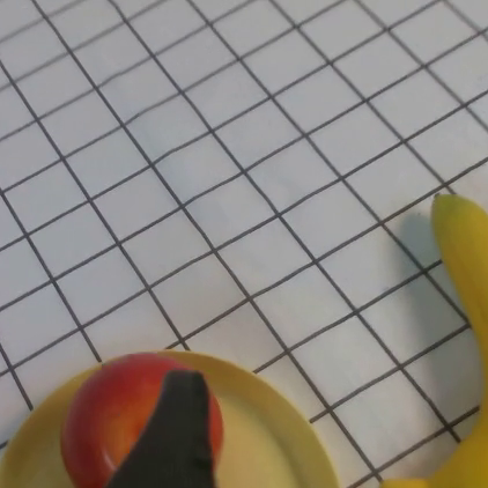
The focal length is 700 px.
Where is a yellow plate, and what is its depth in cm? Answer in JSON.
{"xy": [283, 478], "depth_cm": 38.0}
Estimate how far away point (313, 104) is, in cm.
48.5
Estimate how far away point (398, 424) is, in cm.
38.5
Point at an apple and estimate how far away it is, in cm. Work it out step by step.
Pixel: (116, 408)
Endpoints: (67, 472), (151, 353)
Size in the image = √((151 − 67)² + (472 − 353)²) = 146 px
Real size ≈ 7.1 cm
Distance from the camera = focal length × real size ÷ size in the image = 700 × 7.1 ÷ 146 = 34.0 cm
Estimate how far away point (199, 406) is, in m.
0.101
